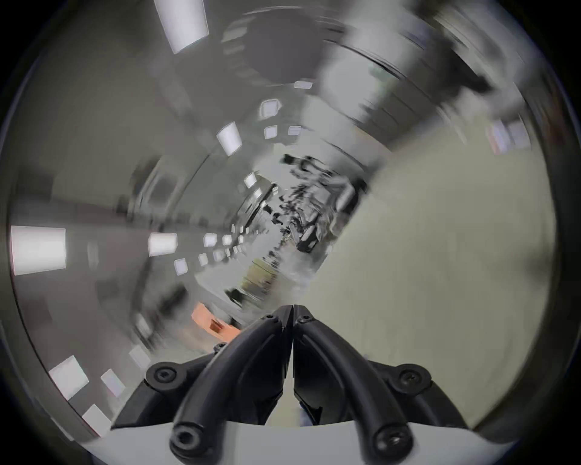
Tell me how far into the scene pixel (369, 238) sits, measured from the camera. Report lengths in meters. The camera is 0.707 meters from pixel (369, 238).
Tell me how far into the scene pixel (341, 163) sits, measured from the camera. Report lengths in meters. The camera is 3.778 meters from pixel (341, 163).
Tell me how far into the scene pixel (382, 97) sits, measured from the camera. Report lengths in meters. The camera is 0.729 meters from pixel (382, 97).
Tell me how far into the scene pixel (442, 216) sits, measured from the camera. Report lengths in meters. The camera is 0.332 meters from pixel (442, 216).
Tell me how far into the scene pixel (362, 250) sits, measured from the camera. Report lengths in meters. The camera is 0.695 meters from pixel (362, 250).
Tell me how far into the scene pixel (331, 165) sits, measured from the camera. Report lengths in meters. The camera is 4.172 meters from pixel (331, 165).
